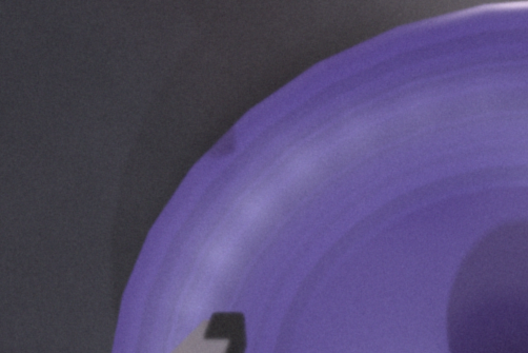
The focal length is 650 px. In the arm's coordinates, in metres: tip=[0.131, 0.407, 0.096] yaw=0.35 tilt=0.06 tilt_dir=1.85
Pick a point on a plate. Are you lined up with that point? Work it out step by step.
Plate: pixel (482, 228)
Spot straight below the gripper: (466, 243)
Offset right in the image ≈ 0.004 m
Offset up in the image ≈ 0.004 m
Image right, in the arm's axes = (cos(yaw), sin(yaw)) = (cos(0.35), sin(0.35)) = (0.939, 0.343)
Image up, in the arm's axes = (-sin(yaw), cos(yaw)) = (-0.343, 0.939)
Move = offset right × image right + offset up × image up = 0.004 × (0.939, 0.343) + 0.004 × (-0.343, 0.939) = (0.002, 0.005) m
Goal = tip + move = (0.131, 0.407) + (0.002, 0.005) = (0.133, 0.412) m
Distance to move = √(0.002² + 0.005²) = 0.005 m
Lined up (within 0.02 m)? 0.005 < 0.02, so yes
